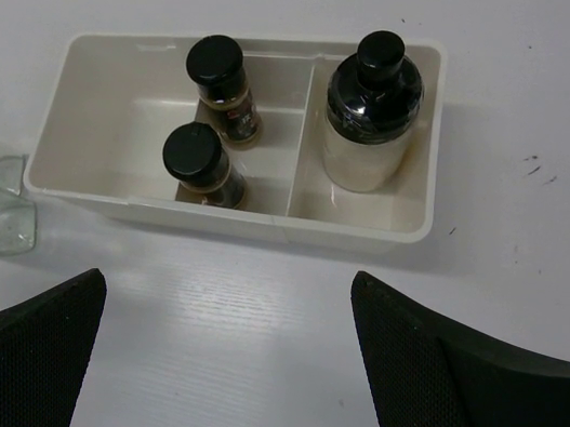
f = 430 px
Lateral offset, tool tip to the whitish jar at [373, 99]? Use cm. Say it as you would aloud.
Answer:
Eight centimetres right
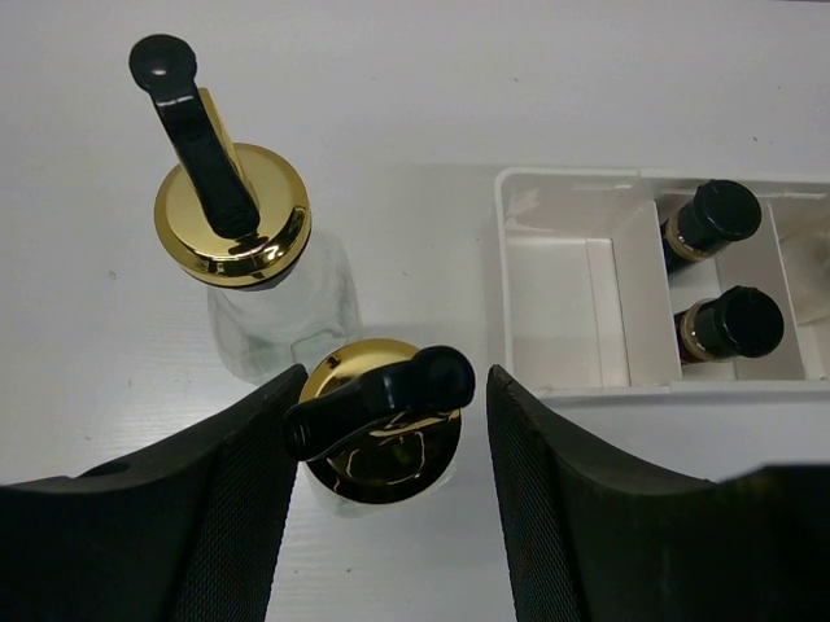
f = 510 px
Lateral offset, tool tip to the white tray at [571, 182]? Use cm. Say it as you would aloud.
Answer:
Eleven centimetres right
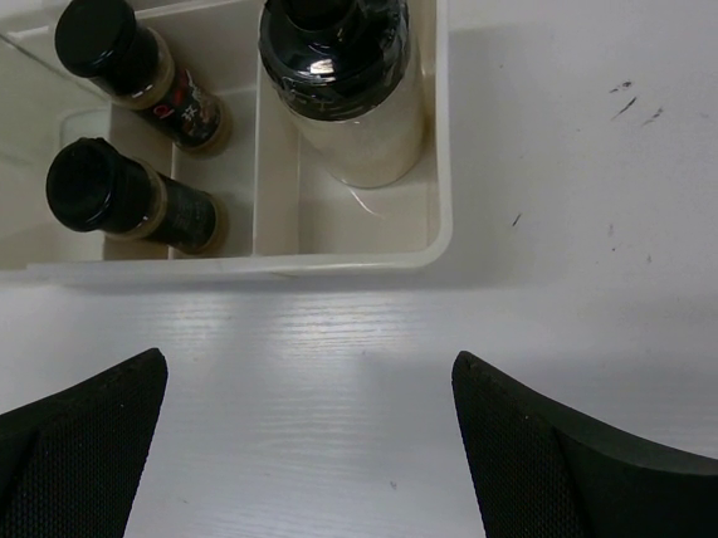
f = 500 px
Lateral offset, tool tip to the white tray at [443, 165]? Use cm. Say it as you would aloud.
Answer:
Five centimetres right
